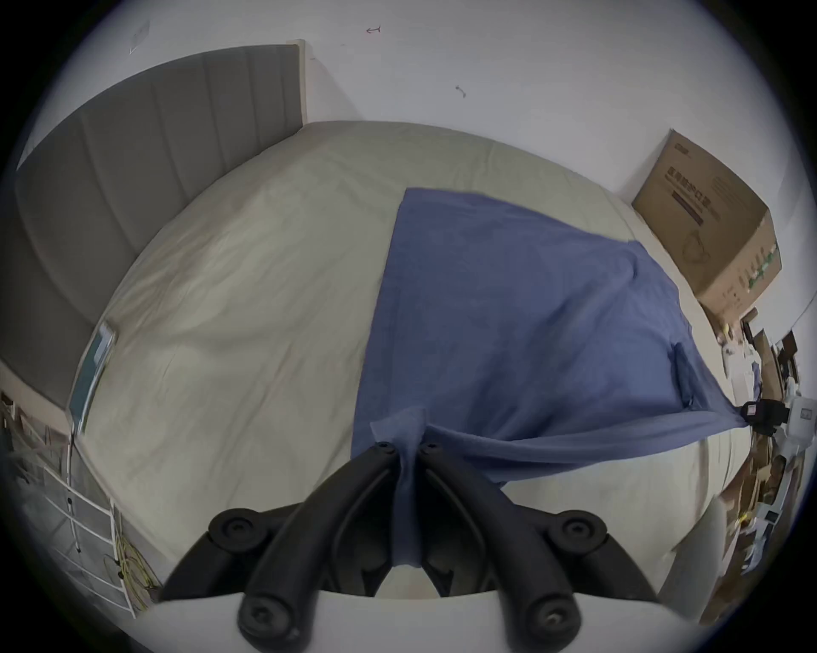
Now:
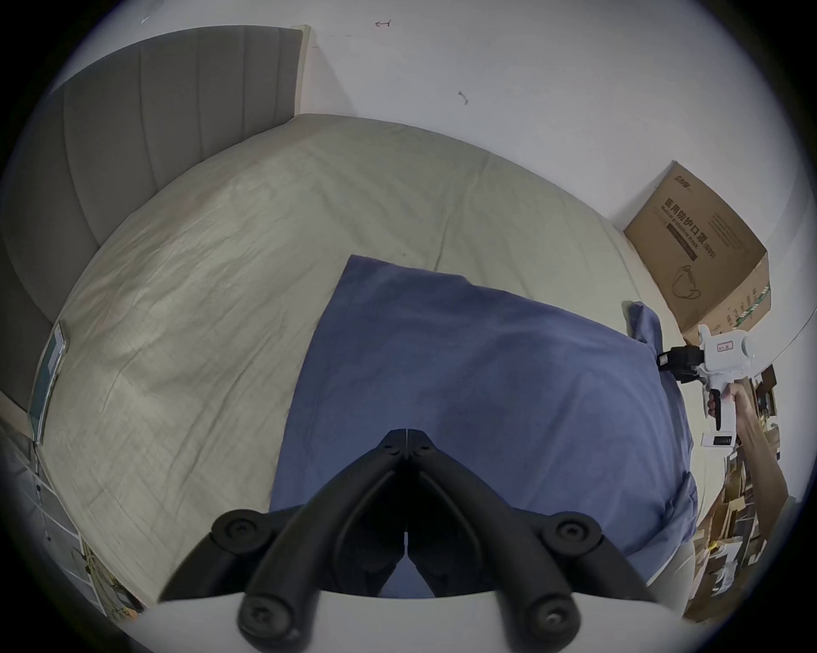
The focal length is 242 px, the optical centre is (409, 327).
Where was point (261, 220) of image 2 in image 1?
[300, 216]
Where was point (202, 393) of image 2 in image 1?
[268, 350]
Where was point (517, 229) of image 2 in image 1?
[523, 206]
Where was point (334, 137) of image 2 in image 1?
[347, 141]
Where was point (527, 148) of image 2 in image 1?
[528, 132]
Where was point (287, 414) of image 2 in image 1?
[345, 356]
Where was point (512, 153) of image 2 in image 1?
[514, 139]
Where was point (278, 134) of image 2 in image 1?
[293, 143]
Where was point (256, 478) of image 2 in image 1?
[320, 412]
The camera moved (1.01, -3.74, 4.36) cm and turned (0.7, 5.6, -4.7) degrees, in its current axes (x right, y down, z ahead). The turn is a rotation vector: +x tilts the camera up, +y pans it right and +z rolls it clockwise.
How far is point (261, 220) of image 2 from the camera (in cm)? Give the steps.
Same point in image 1: (300, 216)
Lens distortion: too large to triangulate
Depth ≈ 23.6 cm
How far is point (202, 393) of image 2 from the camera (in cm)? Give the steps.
Same point in image 1: (268, 350)
Lens distortion: too large to triangulate
Depth ≈ 13.1 cm
